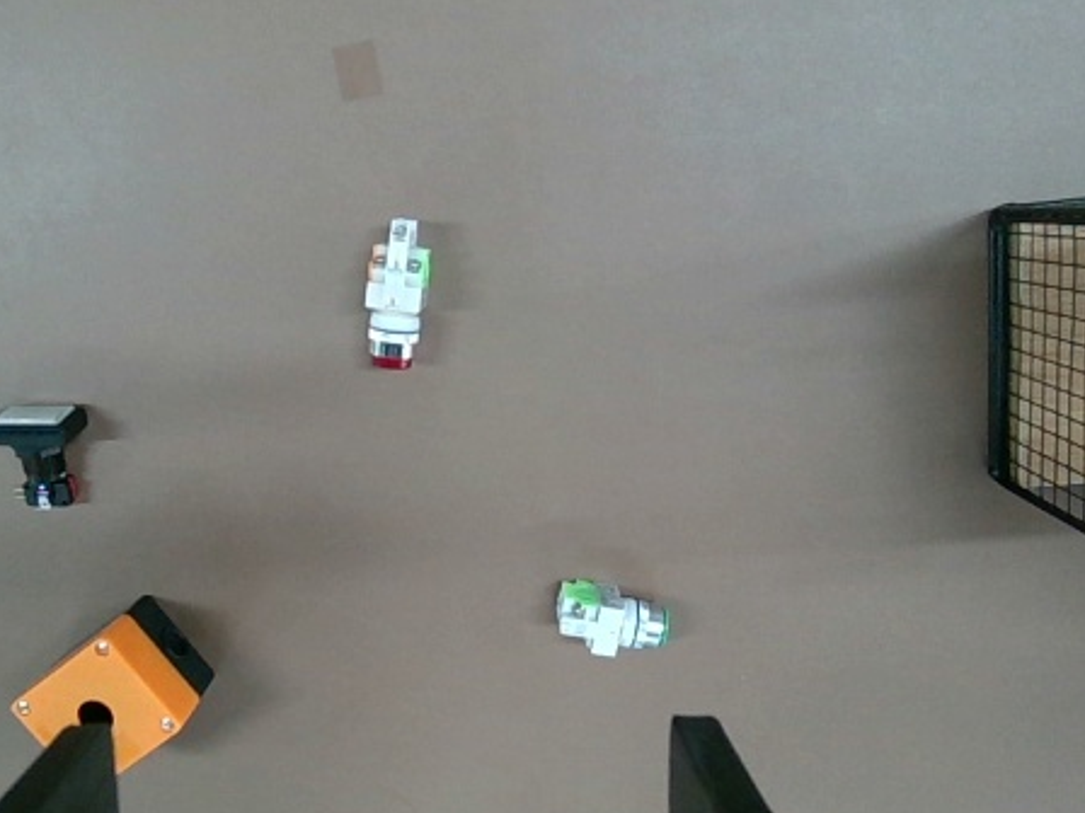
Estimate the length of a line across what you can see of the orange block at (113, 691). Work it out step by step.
Real size ~ 7.2 cm
Edge pixels: (79, 649), (159, 747)
Size in pixels = sqrt((159 - 79)**2 + (747 - 649)**2) = 127 px
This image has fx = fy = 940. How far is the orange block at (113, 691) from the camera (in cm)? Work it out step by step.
Depth = focal length * real size / size in pixels = 940 * 7.2 / 127 = 53.3 cm
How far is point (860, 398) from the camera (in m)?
0.54
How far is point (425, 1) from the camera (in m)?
0.52
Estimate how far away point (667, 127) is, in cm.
52.0
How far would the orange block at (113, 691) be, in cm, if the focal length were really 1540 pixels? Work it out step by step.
Depth = focal length * real size / size in pixels = 1540 * 7.2 / 127 = 87.3 cm
